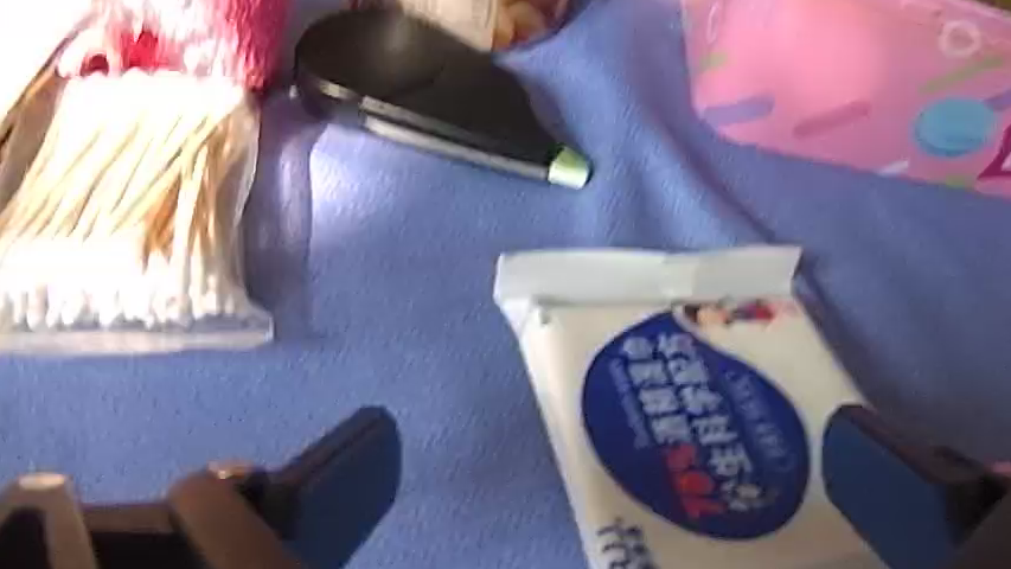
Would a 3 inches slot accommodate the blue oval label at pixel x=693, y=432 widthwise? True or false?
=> True
